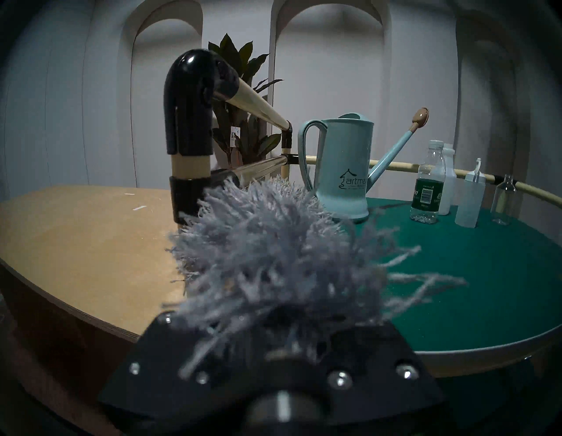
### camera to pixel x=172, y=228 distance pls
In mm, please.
445mm.

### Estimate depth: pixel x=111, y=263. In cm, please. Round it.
30cm.

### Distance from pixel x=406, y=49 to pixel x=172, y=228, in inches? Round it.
67in.

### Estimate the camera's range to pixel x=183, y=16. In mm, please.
1410mm.

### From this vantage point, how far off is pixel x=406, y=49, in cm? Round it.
116cm.

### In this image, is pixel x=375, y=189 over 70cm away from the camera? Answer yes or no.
Yes.

